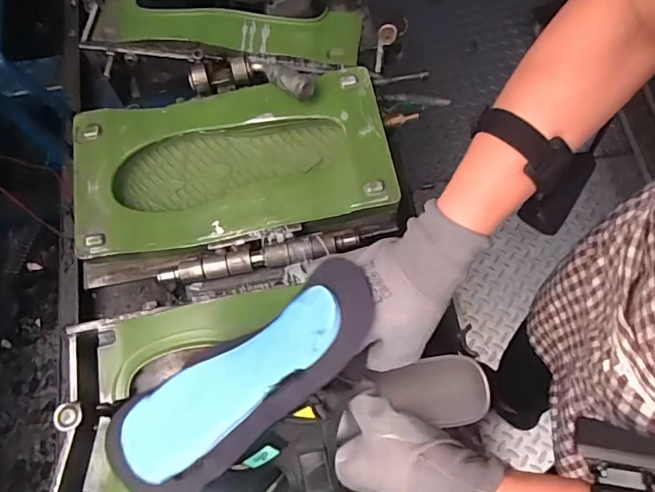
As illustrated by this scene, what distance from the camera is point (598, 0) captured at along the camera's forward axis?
0.345 metres

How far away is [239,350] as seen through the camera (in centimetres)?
43.8

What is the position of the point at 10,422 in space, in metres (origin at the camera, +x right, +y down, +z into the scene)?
(-0.809, 0.452, 1.277)

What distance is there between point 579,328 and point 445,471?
0.980 feet

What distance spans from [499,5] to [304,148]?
146.9 cm

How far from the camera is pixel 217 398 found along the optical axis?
41.5cm

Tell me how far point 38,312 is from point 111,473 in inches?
43.28

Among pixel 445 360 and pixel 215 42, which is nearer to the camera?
pixel 445 360

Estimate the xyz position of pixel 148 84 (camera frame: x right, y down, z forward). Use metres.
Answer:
(-0.301, -0.272, 0.841)

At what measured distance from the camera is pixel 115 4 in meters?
0.703

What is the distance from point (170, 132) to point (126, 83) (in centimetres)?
32.0

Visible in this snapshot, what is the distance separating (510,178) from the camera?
1.230 feet

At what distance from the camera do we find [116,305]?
27.82 inches

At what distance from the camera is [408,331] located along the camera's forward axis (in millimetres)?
387

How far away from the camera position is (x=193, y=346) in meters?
0.497

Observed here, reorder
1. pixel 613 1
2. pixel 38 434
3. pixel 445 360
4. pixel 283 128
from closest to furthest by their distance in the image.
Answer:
pixel 613 1, pixel 445 360, pixel 283 128, pixel 38 434

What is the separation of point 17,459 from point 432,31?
1767mm

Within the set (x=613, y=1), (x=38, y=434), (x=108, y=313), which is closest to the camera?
(x=613, y=1)

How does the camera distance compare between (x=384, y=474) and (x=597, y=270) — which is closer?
(x=384, y=474)

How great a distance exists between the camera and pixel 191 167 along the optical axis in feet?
2.055

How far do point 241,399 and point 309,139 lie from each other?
0.355 metres

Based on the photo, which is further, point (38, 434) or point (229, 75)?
point (38, 434)

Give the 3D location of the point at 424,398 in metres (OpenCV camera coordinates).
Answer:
(0.092, 0.144, 0.475)
